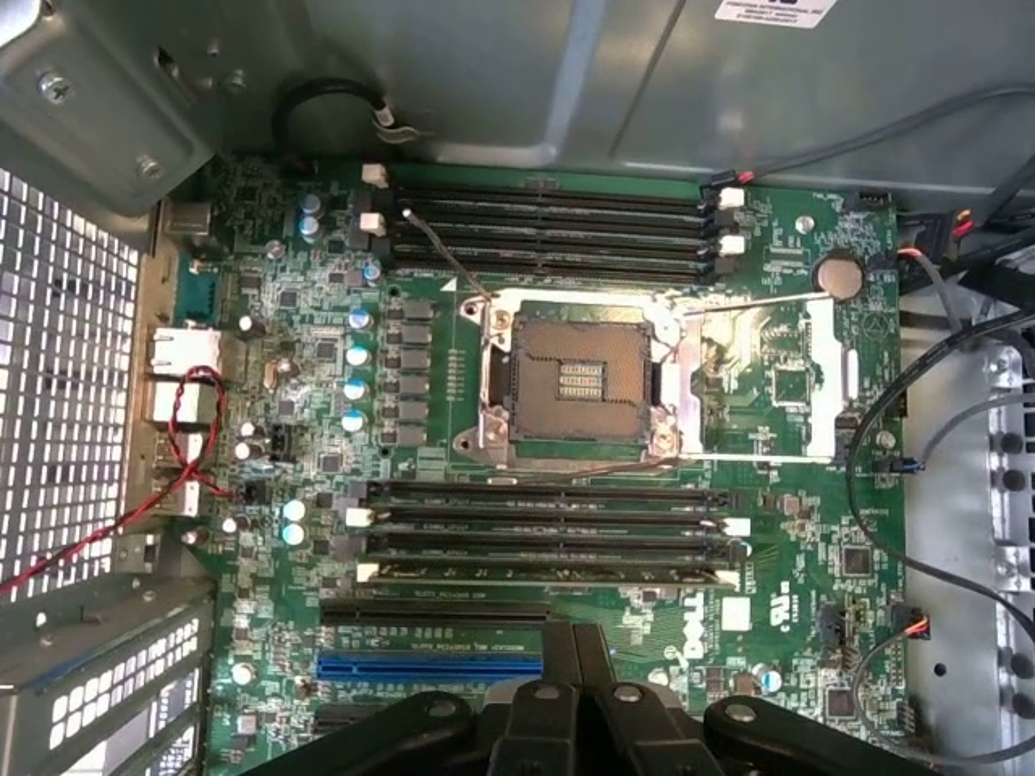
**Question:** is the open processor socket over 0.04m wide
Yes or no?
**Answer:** yes

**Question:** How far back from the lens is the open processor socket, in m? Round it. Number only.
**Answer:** 0.27

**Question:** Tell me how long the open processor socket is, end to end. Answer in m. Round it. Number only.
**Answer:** 0.14

